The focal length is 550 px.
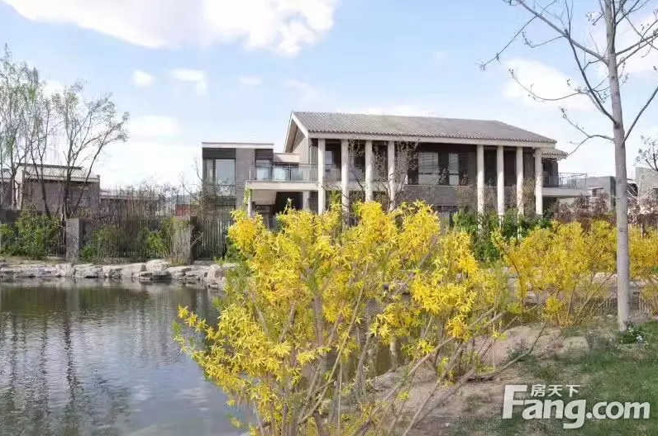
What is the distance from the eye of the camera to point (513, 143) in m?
24.8

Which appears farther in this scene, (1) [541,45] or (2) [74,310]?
(2) [74,310]

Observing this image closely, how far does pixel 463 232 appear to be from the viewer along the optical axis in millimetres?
3396

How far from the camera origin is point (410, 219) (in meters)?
3.12

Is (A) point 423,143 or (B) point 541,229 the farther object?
(A) point 423,143

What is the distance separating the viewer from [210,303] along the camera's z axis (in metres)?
11.7

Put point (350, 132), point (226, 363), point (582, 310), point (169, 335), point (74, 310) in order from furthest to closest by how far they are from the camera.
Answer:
point (350, 132), point (74, 310), point (169, 335), point (582, 310), point (226, 363)

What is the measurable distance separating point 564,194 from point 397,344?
22.8m

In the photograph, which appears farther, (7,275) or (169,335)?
(7,275)

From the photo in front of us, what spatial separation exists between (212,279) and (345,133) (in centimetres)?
955

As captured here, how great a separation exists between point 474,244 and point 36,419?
37.3 feet

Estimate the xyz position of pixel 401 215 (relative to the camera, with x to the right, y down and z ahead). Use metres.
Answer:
(0.50, -0.01, 3.77)

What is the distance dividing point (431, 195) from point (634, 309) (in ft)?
50.7

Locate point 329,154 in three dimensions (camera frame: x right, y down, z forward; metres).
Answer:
(0.02, -2.90, 25.19)

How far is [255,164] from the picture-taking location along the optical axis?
26.8 metres

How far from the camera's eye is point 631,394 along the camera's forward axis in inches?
166

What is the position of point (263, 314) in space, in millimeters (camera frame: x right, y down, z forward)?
(-374, 549, 3125)

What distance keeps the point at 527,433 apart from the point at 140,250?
18541mm

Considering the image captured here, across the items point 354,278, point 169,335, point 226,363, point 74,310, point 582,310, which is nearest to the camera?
point 354,278

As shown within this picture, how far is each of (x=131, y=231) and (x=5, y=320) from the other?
10.9 meters

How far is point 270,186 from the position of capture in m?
23.2

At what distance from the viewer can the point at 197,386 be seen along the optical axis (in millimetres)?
5879

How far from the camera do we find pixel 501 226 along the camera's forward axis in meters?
15.6
